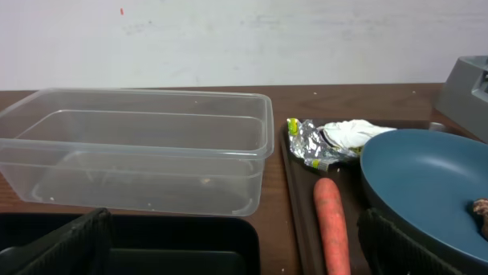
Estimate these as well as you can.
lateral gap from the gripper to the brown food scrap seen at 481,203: 266 mm to the right
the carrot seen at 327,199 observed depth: 283 mm
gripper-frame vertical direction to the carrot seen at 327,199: down
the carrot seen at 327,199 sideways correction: 98 mm to the right
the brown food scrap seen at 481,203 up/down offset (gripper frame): 123 mm down
